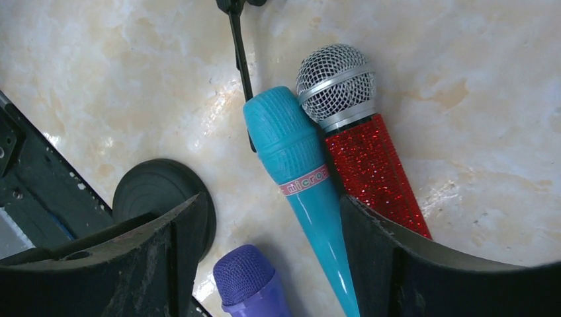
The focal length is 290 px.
Taking depth into account, point column 149, row 18 and point column 56, row 148 are 19cm apart.
Point column 312, row 13 lies at a distance from point column 36, row 36 of about 31cm.
The camera is separated from point column 56, row 148 by 32cm.
A straight line from point column 16, row 223 to point column 360, row 217 would be 43cm long.
